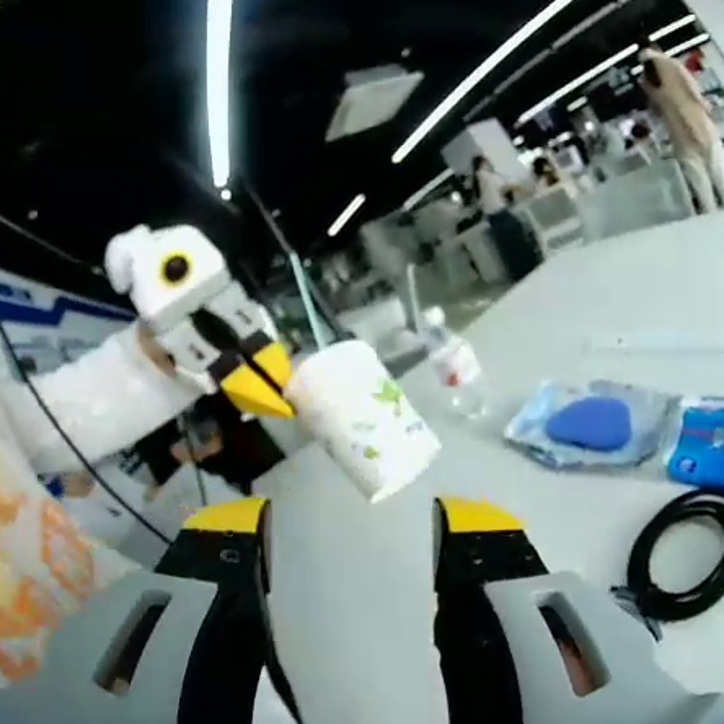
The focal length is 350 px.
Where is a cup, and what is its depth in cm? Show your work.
Pixel: (344, 395)
Endpoints: (313, 354), (409, 482)
Span in the image = sqrt((409 - 313)^2 + (482 - 354)^2) = 160 px
Real span ≈ 8.9 cm
Depth = focal length * real span / span in the image = 350 * 8.9 / 160 = 19.5 cm
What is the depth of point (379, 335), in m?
2.279
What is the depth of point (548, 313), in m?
0.646
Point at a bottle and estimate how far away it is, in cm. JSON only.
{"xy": [452, 357], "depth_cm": 46.2}
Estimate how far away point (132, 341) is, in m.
0.287
